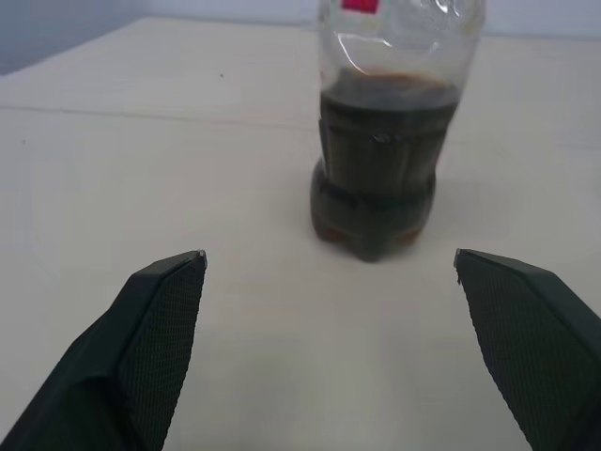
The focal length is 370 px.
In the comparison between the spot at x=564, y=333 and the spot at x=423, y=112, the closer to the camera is the spot at x=564, y=333.
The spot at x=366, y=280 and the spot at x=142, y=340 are 149 mm apart.
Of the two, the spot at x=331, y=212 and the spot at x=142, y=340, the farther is the spot at x=331, y=212.
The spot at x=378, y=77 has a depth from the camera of 157 mm.
